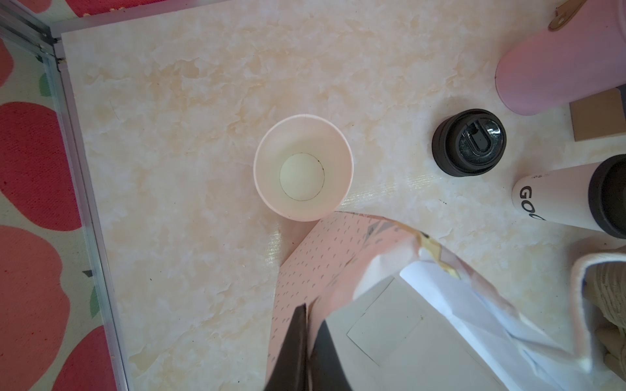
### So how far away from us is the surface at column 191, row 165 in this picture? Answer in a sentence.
Seen from the camera, the surface at column 191, row 165 lies at a depth of 32.7 centimeters.

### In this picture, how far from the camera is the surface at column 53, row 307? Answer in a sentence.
The z-distance from the camera to the surface at column 53, row 307 is 29.8 centimeters.

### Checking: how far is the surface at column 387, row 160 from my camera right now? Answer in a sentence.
The depth of the surface at column 387, row 160 is 34.2 centimeters.

